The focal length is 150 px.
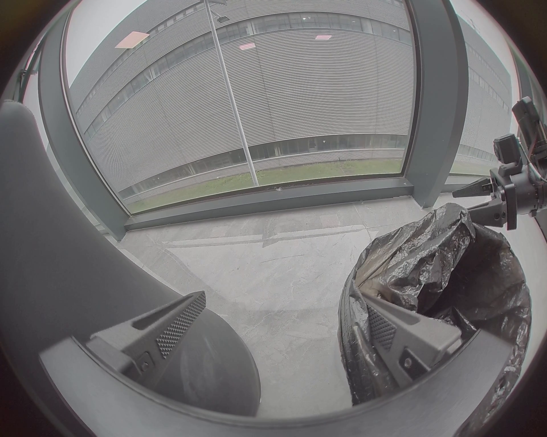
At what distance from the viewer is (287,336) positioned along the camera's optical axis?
0.24 metres

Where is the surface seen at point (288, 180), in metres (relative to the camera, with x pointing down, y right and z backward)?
(-0.141, 0.053, -0.525)

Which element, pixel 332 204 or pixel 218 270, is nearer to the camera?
pixel 218 270

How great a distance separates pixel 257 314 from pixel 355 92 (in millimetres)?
657

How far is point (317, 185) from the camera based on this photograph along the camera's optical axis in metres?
0.50

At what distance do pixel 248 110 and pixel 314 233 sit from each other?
1.455 ft

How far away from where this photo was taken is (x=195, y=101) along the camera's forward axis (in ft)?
1.25

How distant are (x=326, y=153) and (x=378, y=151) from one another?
0.20m

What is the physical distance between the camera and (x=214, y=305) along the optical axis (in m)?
0.31

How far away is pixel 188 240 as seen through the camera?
0.48 metres

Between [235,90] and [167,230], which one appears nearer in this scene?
[235,90]

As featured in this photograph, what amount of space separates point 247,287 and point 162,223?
1.694ft

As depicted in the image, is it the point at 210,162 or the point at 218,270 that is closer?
the point at 218,270

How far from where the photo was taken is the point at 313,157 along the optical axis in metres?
0.47

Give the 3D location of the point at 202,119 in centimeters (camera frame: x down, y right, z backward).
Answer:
(-35.6, -25.3, -42.9)

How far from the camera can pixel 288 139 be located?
0.47 m

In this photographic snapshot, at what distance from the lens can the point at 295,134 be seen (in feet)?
1.49

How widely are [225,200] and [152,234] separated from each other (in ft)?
1.27

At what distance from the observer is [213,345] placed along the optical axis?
4.95 inches

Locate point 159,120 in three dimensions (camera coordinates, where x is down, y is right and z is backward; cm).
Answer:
(-37.6, -43.3, -40.2)

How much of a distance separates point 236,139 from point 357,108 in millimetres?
419
